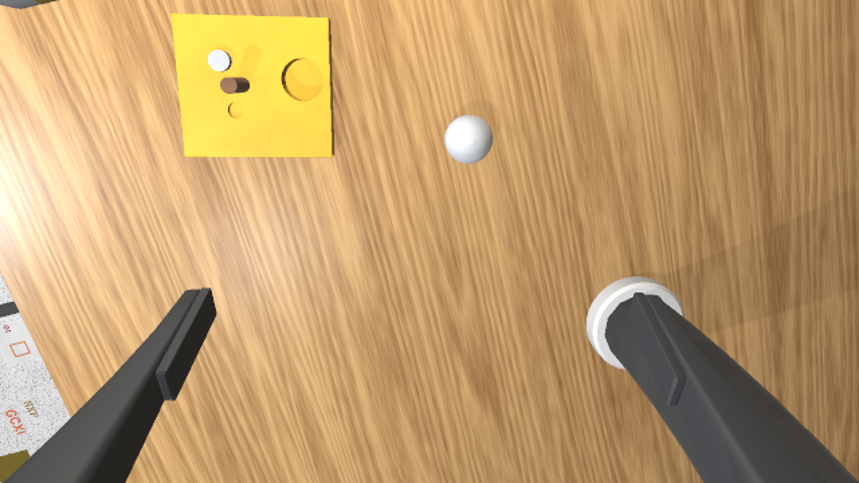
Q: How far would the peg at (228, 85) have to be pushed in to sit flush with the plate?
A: 2 inches
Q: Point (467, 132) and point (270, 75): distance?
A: 6 inches
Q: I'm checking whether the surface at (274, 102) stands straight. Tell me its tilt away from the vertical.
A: 90 degrees
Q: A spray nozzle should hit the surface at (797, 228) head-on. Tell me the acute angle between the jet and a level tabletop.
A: 90 degrees
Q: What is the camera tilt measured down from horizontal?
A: 73 degrees
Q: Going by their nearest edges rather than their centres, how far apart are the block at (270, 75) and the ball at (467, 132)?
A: 4 inches
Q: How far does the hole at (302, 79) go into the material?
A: 1 inch
